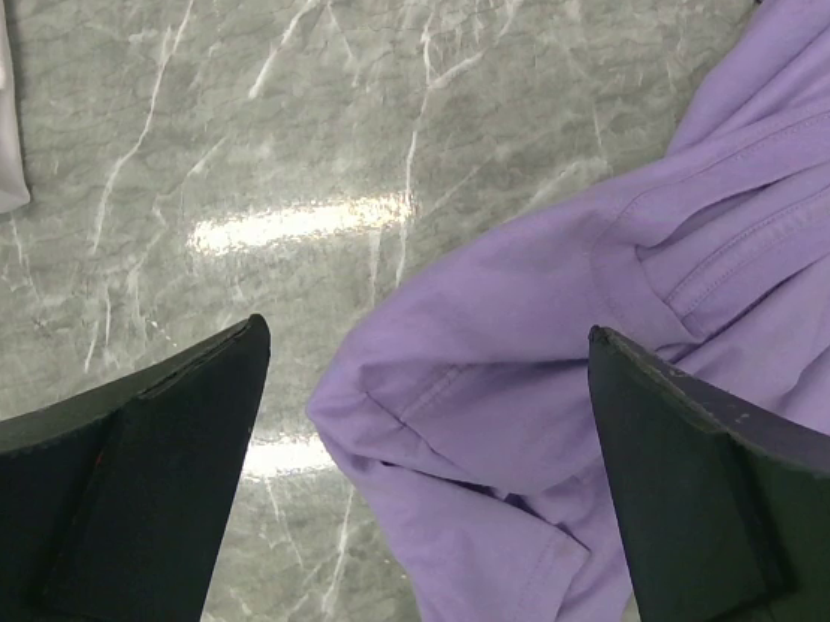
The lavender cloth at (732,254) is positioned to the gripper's right.
